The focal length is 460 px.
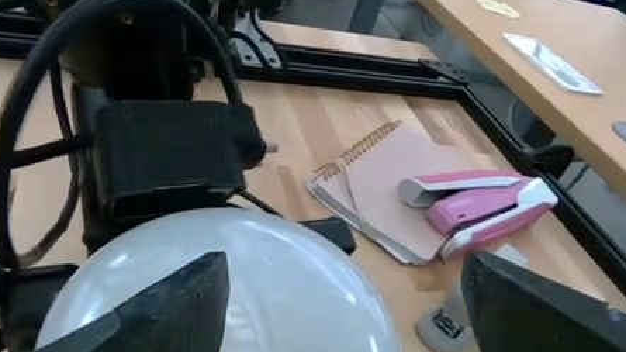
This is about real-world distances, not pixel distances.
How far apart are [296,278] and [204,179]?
4.6 cm

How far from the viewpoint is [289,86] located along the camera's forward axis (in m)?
0.578

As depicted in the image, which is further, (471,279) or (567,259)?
(567,259)

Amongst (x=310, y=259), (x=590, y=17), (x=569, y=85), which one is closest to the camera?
(x=310, y=259)

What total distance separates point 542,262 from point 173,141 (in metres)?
0.405

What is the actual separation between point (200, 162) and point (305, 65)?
0.456 meters

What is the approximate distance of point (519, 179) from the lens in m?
0.476

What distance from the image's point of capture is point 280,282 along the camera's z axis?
134 millimetres

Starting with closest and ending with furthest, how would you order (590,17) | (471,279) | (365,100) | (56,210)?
1. (471,279)
2. (56,210)
3. (365,100)
4. (590,17)

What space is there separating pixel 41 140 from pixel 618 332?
437mm

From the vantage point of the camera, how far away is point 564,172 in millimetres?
546

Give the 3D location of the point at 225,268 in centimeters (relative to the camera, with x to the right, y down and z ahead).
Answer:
(-2.1, 2.2, 10.8)

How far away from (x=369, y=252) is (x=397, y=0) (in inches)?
117.39

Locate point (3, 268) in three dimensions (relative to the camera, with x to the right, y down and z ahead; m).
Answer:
(-0.108, 0.032, 0.155)

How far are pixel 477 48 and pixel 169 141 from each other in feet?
2.245

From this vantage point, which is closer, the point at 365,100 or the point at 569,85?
the point at 365,100

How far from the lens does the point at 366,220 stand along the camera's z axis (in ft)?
1.335

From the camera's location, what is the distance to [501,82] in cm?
70.4

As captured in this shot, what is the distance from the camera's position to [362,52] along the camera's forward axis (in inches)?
28.03

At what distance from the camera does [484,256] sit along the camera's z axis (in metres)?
0.102

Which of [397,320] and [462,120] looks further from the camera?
[462,120]

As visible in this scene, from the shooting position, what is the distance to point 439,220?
41.5 cm

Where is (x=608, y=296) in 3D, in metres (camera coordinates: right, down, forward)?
(0.278, 0.113, 0.429)
